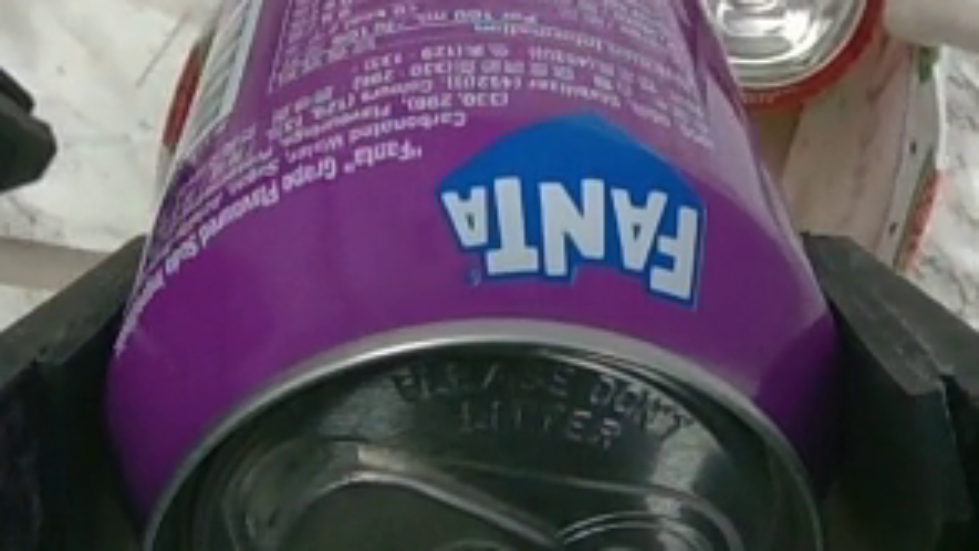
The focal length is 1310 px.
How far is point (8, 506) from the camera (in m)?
0.098
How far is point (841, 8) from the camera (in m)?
0.307
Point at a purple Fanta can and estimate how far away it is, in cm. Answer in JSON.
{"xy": [469, 403], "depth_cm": 9.6}
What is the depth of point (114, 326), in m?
0.125
